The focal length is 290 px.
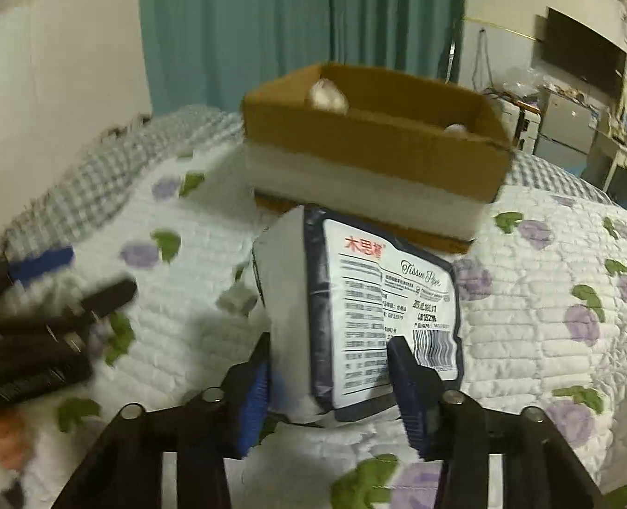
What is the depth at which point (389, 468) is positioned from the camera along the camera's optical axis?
0.11m

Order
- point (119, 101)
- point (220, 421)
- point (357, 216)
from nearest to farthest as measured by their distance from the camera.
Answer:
point (220, 421)
point (357, 216)
point (119, 101)

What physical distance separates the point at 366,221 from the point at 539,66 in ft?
6.86

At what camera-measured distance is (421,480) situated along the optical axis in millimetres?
105

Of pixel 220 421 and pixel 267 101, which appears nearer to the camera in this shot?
pixel 220 421

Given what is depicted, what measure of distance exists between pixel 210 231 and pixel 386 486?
254 millimetres

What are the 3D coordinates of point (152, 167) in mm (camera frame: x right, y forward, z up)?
(-227, 345, 123)

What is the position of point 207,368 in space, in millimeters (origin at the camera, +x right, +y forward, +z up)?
(-72, 174, -76)

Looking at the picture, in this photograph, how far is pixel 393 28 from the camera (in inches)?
57.72

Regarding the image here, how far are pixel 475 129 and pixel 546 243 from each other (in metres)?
0.16

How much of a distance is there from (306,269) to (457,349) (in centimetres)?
10.1

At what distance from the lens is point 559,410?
0.384ft

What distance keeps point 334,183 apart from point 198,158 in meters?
0.22

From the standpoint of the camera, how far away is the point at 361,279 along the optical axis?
109mm

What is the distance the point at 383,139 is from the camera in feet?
0.60

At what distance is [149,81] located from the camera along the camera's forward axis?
59.1cm

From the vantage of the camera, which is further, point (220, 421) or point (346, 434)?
point (346, 434)

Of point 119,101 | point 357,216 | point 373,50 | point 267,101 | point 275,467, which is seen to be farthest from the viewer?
point 373,50

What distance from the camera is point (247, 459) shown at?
12.7 cm

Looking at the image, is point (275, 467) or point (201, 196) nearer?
point (275, 467)

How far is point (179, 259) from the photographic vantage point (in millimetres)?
244

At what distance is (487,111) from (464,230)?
156mm

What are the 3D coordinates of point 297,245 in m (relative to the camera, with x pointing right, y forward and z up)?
(-0.006, 0.107, 0.003)
